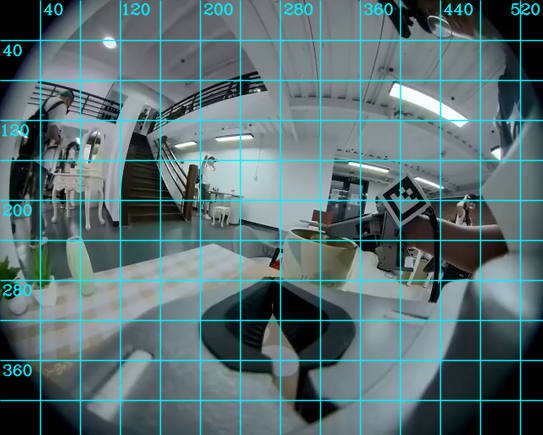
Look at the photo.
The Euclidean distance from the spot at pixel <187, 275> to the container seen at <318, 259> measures 0.36 m.
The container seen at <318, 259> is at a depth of 0.23 m.
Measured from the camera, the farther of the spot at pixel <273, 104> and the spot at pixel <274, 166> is the spot at pixel <274, 166>.
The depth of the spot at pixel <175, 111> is 3.03 m.
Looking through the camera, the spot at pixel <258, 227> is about 3.30 m away.
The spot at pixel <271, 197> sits 3.26 m from the camera.
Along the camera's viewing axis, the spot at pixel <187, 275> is 0.32 m out.
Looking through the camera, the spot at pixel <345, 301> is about 0.06 m away.
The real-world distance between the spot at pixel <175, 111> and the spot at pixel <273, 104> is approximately 3.87 m.
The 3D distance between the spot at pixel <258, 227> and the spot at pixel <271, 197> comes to 0.85 m.
